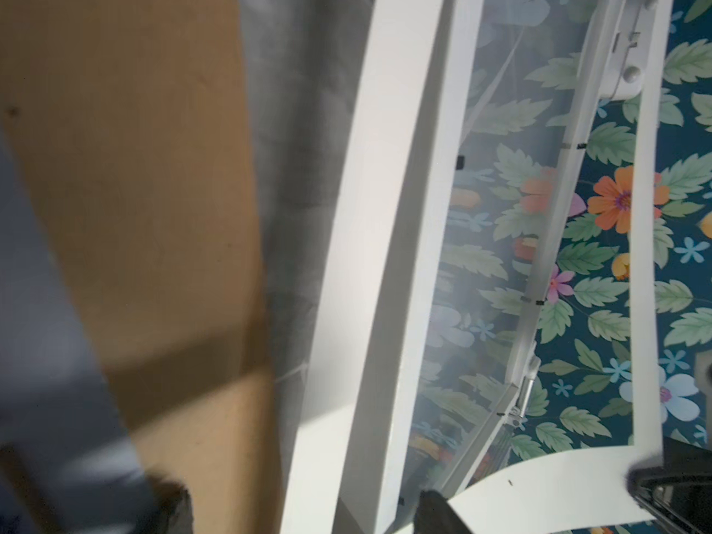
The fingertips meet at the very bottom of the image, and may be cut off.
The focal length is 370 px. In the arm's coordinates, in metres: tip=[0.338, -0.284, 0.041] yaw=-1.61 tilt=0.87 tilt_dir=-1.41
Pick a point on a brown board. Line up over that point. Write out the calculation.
Brown board: pixel (144, 140)
Where the gripper would land: (242, 467)
Gap right in the image ≈ -0.020 m
Gap up in the image ≈ 0.083 m
Image right, in the arm's axes = (cos(yaw), sin(yaw)) = (cos(-1.61), sin(-1.61)) = (-0.039, -0.999)
Image up, in the arm's axes = (-sin(yaw), cos(yaw)) = (0.999, -0.039)
Move = gap right · image right + gap up · image up = -0.020 · (-0.039, -0.999) + 0.083 · (0.999, -0.039) = (0.084, 0.017) m
New position = tip + move = (0.338, -0.284) + (0.084, 0.017) = (0.422, -0.267) m
Distance to move = √(0.084² + 0.017²) = 0.086 m
Lined up before the move (within 0.02 m)? 0.086 ≥ 0.02, so no
